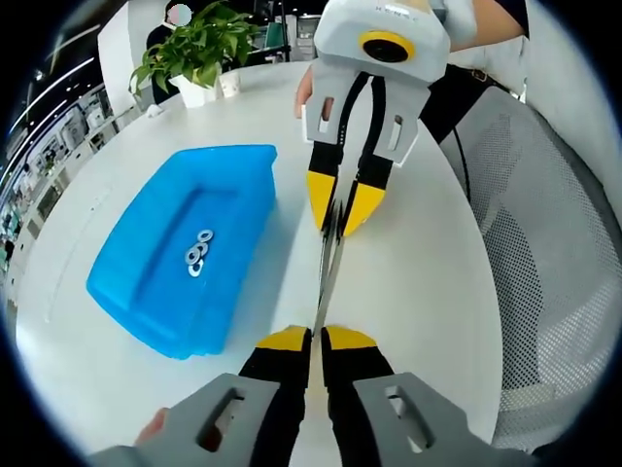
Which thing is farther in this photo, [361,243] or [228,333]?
[361,243]

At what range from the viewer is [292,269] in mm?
151

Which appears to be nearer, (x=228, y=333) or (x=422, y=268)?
(x=228, y=333)

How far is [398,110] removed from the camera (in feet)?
0.369

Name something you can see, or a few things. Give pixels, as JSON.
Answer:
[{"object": "grey mesh chair", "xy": [544, 223]}]

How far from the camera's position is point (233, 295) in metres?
0.128

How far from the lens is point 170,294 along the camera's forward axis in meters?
0.132

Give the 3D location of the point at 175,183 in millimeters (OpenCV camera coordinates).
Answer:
(-146, -55, 177)

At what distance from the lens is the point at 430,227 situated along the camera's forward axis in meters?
0.174

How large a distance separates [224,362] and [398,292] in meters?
0.132

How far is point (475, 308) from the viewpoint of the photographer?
12.2 cm

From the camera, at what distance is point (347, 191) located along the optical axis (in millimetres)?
203

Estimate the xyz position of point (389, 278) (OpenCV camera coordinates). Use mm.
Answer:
(57, 33, 144)

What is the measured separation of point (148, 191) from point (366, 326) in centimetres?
21.7

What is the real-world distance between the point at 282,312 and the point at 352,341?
59 millimetres

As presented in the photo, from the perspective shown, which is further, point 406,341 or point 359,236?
point 359,236

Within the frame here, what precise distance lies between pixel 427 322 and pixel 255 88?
2.449 ft

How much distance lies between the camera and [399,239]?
0.166 m
